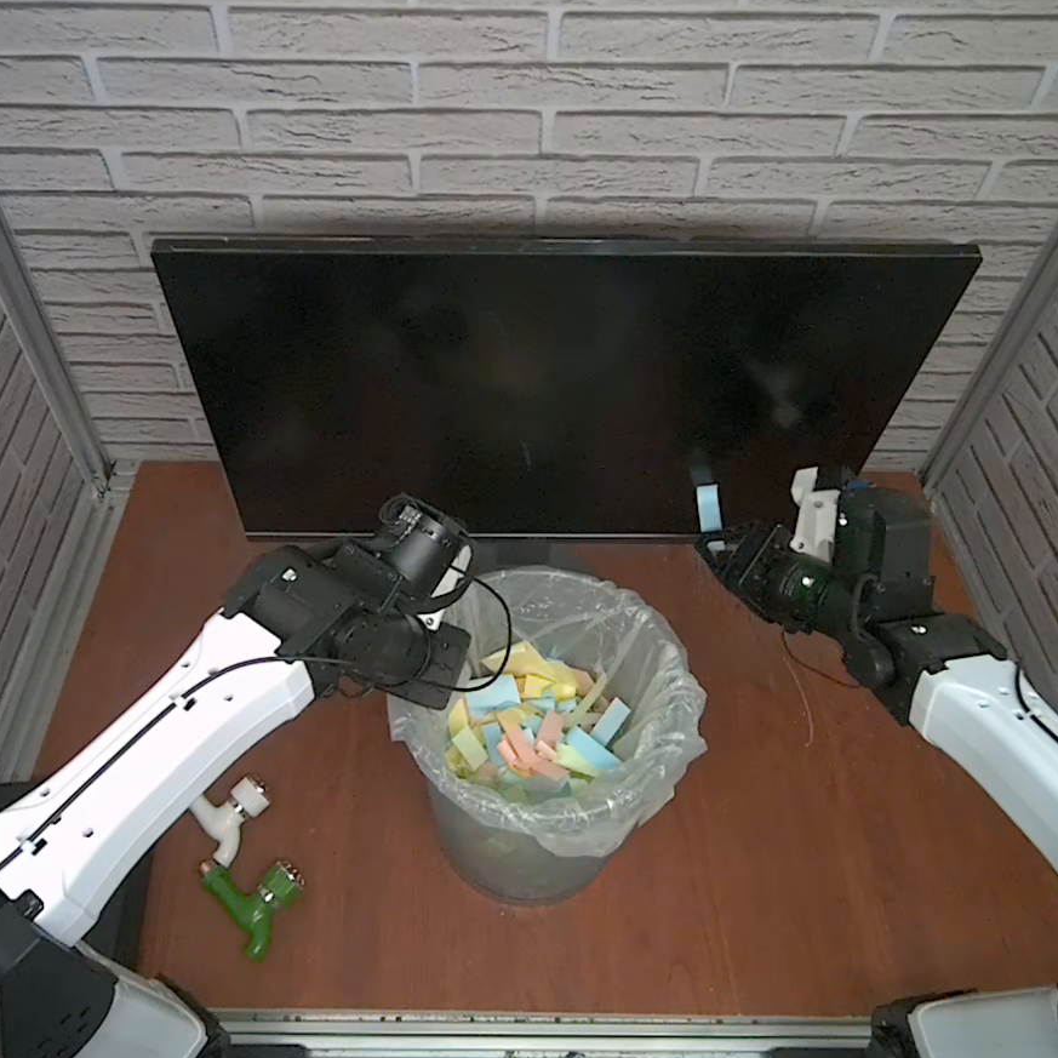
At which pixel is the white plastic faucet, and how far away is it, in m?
(219, 822), 0.896 m
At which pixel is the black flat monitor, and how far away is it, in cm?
(552, 388), 97.7 cm
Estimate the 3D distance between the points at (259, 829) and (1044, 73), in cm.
108.1
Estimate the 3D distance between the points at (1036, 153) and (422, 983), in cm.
104.0
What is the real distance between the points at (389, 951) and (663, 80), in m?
0.89
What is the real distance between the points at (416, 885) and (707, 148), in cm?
81.0
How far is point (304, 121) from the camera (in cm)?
89.3
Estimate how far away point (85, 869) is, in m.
0.42
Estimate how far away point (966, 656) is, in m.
0.59
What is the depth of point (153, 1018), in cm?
57.8
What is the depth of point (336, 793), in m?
0.93
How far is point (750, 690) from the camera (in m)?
1.01
